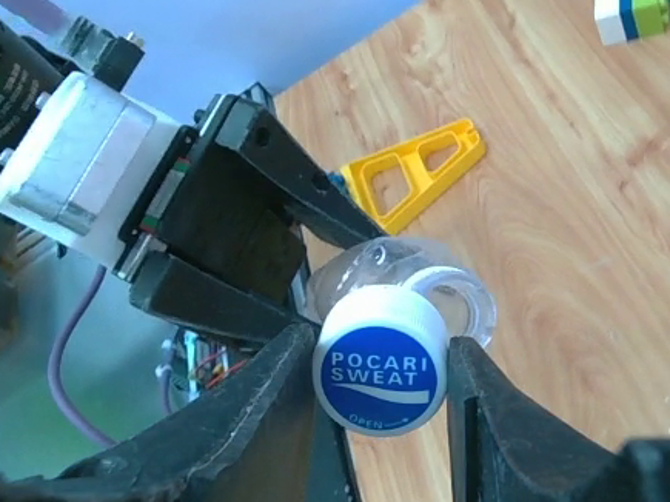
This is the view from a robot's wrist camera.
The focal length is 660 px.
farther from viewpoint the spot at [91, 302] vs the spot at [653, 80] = spot at [91, 302]
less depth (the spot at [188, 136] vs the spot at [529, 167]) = spot at [188, 136]
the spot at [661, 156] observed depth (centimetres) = 44.7
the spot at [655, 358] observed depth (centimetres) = 38.2
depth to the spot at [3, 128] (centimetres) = 25.7
